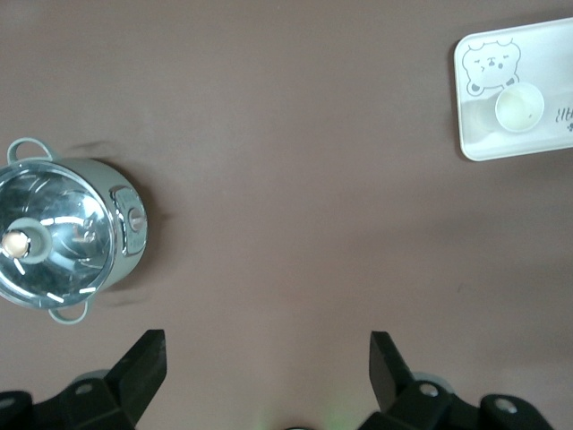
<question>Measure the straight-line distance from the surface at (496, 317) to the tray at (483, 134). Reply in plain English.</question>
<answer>Roughly 36.2 centimetres.</answer>
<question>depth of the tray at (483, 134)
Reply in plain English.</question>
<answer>I'd estimate 63.2 centimetres.</answer>
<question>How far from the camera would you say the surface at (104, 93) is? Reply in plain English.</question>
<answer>64.2 centimetres or so.</answer>
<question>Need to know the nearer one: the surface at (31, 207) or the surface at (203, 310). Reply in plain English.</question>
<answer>It looks like the surface at (31, 207) is nearer.</answer>
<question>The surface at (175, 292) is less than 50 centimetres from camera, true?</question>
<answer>no</answer>
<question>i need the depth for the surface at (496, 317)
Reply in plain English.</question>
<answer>About 69.1 centimetres.</answer>
